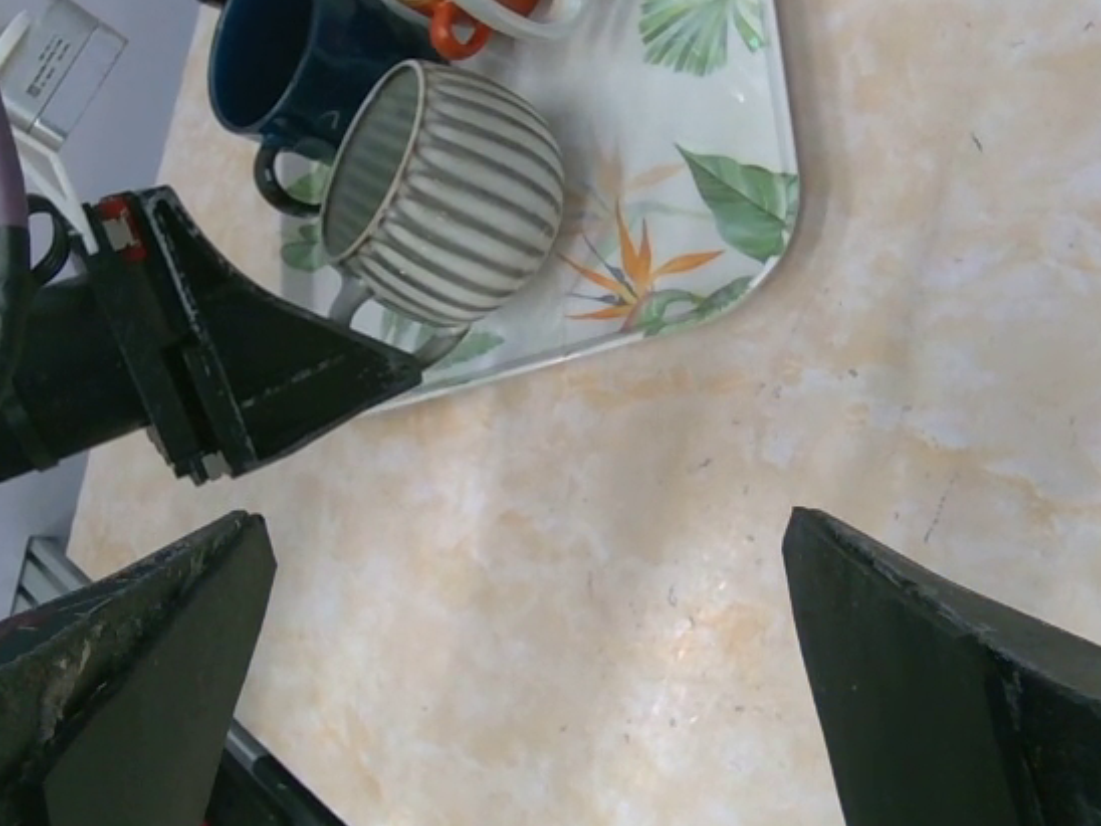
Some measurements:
which of the dark blue mug at x=314, y=71 and the grey striped mug at x=445, y=195 does the camera see from farther away
The dark blue mug
open gripper how much for the grey striped mug at x=445, y=195?
About 9.9cm
For this image, determine the depth of the tray at x=657, y=89.
About 36.1cm
Any idea how far the tray at x=657, y=89 is from the grey striped mug at x=445, y=195?
About 10.7cm
